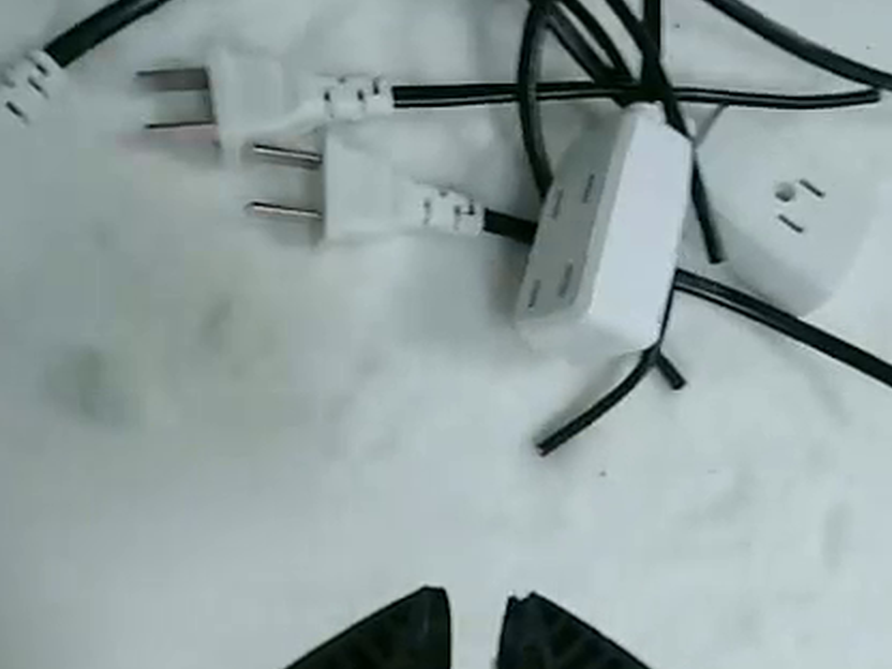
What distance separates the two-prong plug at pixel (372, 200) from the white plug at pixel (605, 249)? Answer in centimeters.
Roughly 5.8 centimeters

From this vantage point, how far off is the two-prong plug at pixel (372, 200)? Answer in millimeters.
Roughly 221 millimeters

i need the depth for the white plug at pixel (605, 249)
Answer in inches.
Roughly 7.7 inches

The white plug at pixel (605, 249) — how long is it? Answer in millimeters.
Roughly 54 millimeters

